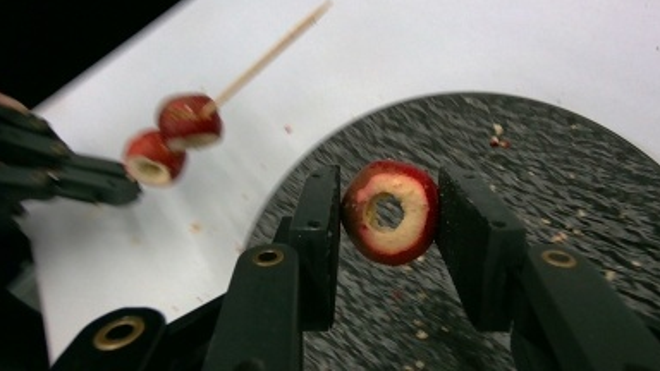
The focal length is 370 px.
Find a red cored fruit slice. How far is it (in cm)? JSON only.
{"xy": [389, 181], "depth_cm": 10.5}
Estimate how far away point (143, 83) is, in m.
0.365
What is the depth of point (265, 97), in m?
0.294
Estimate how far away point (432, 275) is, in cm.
17.7
